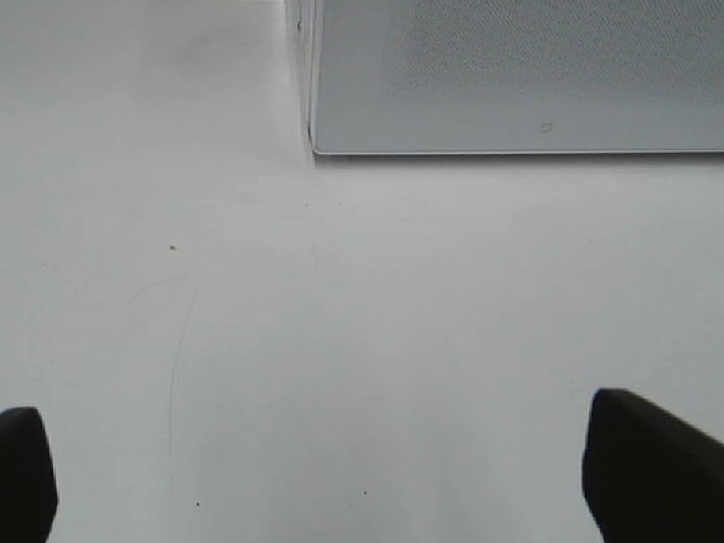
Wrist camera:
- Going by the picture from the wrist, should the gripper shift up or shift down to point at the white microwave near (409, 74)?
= up
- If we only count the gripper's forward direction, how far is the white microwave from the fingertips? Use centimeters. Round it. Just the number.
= 39
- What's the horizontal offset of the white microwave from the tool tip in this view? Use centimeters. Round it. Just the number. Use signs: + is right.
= +7
